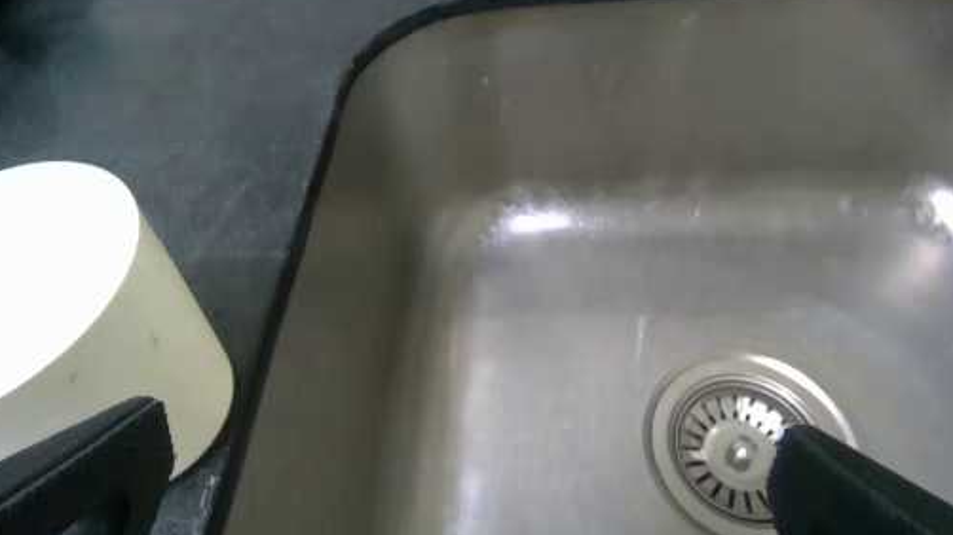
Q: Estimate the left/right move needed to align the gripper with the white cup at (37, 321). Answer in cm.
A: left 9.9
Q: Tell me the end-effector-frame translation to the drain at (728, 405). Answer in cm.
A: right 15.6, down 20.5 and forward 21.8
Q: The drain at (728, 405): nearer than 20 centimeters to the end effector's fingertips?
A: No.
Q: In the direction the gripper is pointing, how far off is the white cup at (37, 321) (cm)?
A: 3.8
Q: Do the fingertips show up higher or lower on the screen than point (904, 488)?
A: Higher.
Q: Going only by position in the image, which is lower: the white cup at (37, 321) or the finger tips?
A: The finger tips.
